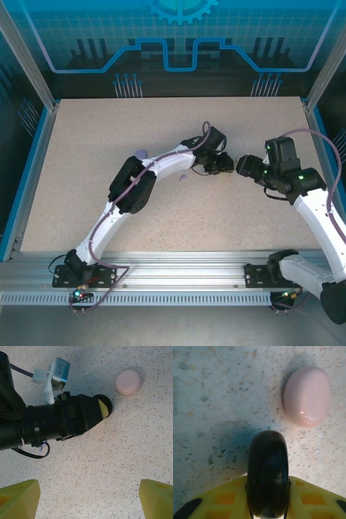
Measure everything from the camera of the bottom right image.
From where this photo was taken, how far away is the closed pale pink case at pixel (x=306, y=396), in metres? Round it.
0.10

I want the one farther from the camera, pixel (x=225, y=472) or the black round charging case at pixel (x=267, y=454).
pixel (x=225, y=472)

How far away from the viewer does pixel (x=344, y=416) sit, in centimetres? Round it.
19

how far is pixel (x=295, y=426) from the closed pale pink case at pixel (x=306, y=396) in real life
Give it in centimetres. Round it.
4

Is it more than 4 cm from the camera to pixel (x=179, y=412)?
yes

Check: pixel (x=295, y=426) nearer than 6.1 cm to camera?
no

